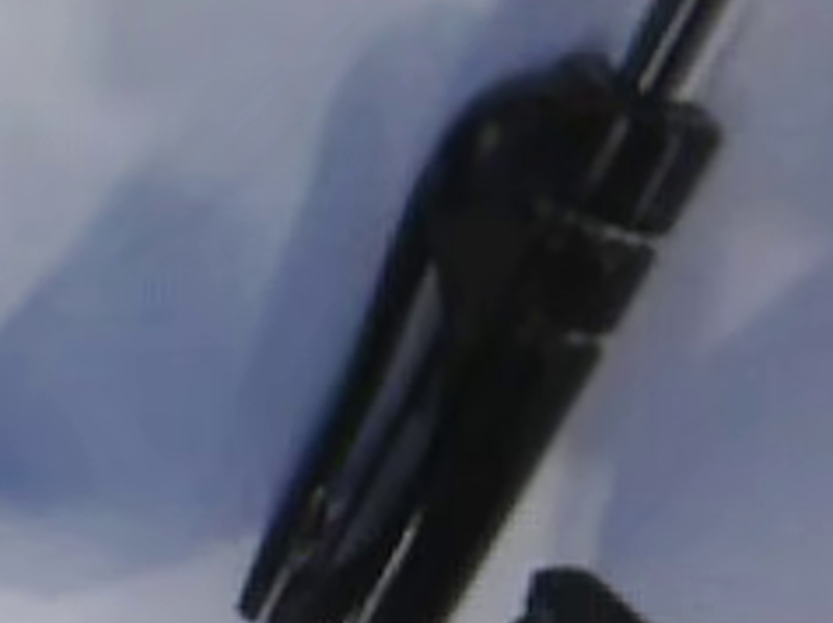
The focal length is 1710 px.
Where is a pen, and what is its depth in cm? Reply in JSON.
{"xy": [554, 190], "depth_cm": 10.9}
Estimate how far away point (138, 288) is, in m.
0.125
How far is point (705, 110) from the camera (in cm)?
11.2
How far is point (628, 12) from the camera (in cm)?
11.2
